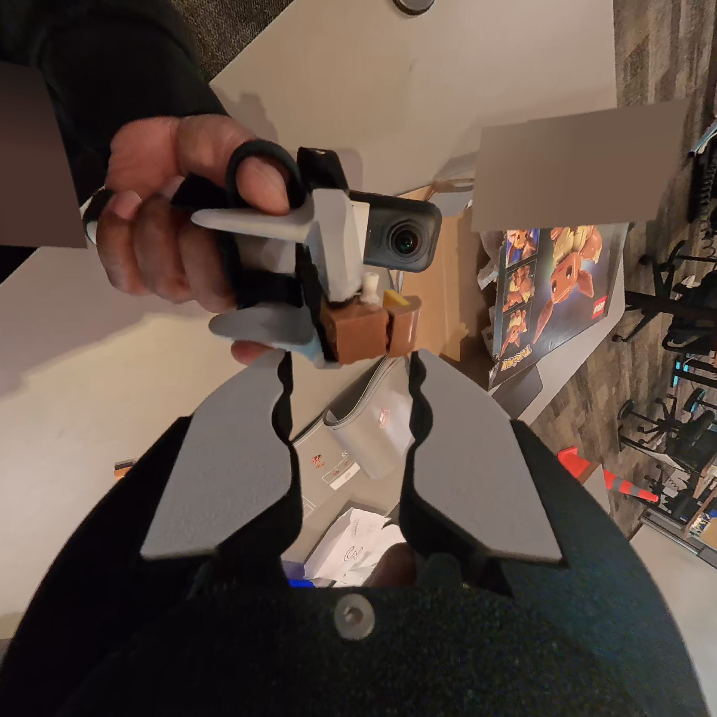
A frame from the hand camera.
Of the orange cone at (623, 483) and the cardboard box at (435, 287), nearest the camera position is the cardboard box.
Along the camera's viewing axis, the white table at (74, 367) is 27.7cm out.
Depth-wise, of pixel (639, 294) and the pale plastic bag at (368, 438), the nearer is the pale plastic bag at (368, 438).
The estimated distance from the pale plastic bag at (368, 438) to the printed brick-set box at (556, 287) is 31.8cm.
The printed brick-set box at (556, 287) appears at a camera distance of 46.8cm.
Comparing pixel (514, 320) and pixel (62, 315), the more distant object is pixel (514, 320).
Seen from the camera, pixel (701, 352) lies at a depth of 230.5cm.
